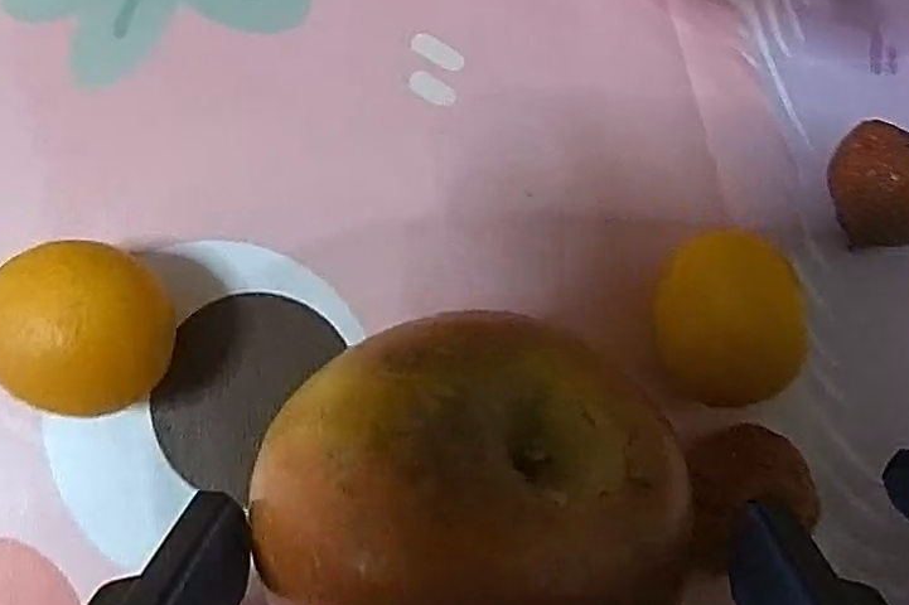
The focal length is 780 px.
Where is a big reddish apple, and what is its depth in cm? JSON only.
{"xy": [470, 509], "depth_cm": 9.3}
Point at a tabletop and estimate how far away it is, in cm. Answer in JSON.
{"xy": [357, 18], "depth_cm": 15.6}
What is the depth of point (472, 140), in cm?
15.8
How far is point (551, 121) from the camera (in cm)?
16.3
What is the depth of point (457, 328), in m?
0.110
